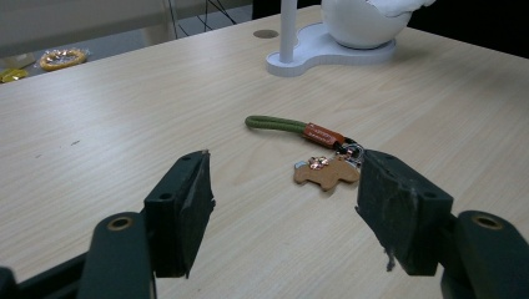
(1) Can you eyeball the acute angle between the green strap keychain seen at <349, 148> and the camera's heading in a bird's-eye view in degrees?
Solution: 64
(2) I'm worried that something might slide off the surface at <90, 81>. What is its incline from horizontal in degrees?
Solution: 0
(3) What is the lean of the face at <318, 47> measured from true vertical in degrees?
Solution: 90
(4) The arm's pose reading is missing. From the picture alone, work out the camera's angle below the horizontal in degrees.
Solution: 42
